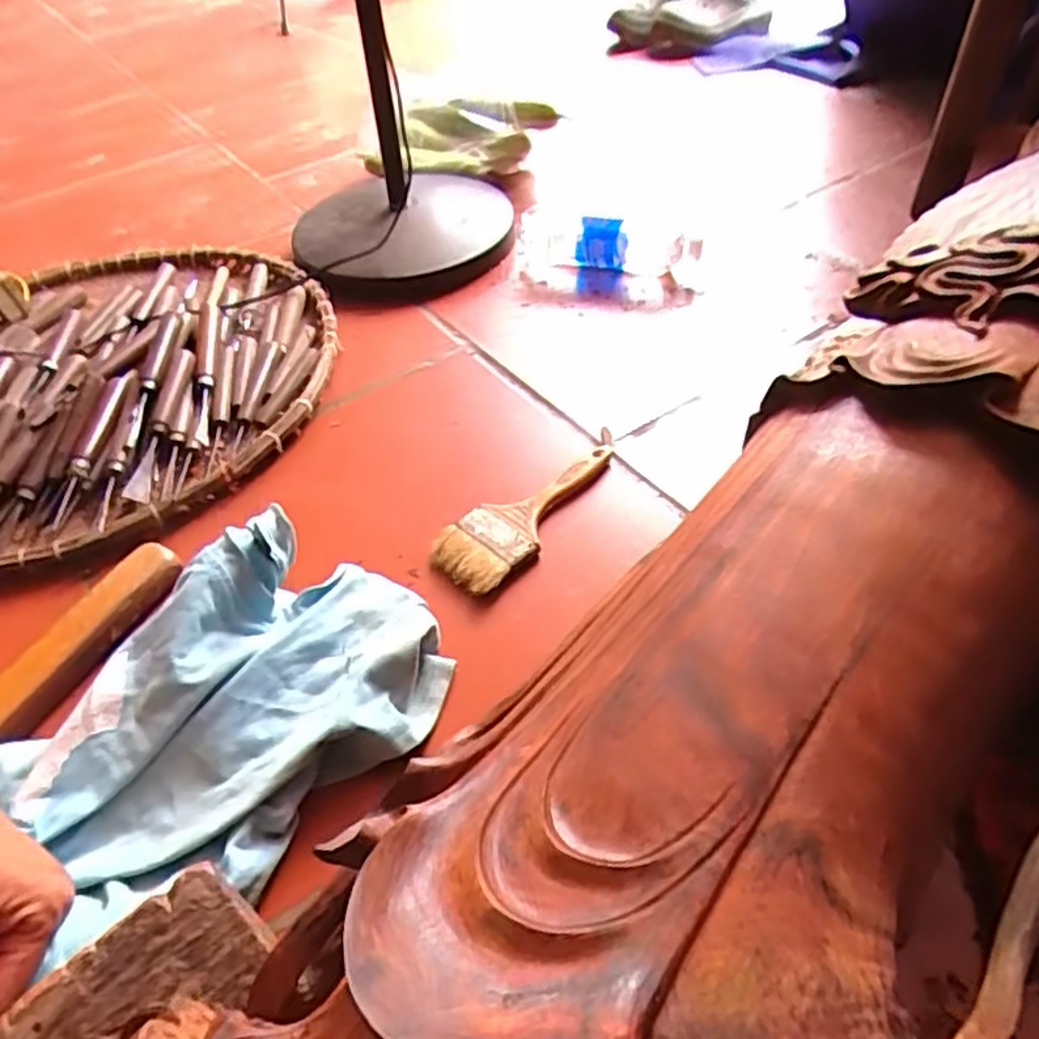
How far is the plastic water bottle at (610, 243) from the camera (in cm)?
87.2
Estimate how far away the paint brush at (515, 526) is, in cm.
60.8
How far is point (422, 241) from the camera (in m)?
0.93
